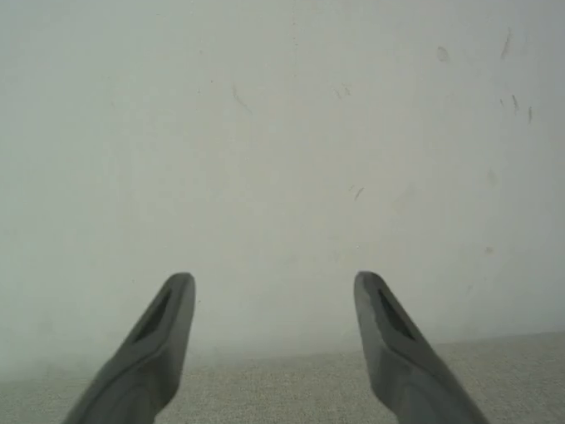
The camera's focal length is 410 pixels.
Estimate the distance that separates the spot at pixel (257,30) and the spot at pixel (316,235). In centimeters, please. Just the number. 21.2
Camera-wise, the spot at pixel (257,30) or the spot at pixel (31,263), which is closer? spot at pixel (257,30)
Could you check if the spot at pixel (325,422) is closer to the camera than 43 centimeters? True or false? true
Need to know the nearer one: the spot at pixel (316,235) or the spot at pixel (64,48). spot at pixel (64,48)
